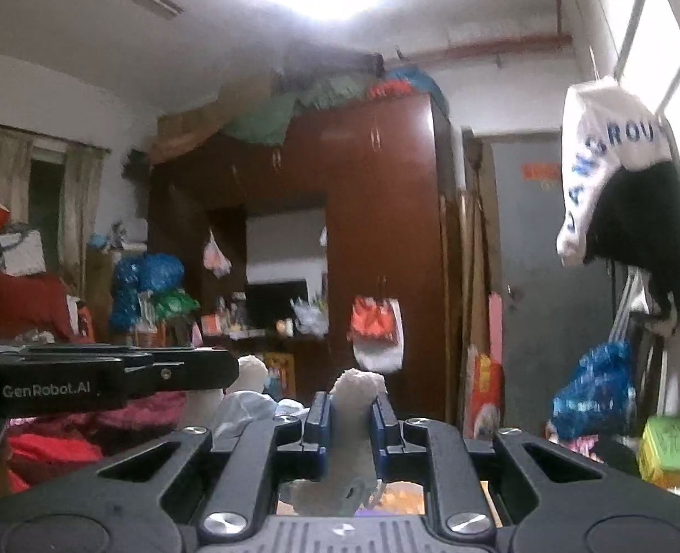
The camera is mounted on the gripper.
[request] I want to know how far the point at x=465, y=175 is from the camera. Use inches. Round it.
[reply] About 116 in
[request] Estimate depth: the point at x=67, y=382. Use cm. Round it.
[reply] About 12 cm
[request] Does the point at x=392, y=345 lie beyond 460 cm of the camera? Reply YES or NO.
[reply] NO
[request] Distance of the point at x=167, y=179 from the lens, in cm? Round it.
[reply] About 361 cm
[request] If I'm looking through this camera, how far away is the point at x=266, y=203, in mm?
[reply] About 3242 mm
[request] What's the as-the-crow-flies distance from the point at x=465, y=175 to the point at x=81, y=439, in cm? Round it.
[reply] About 287 cm
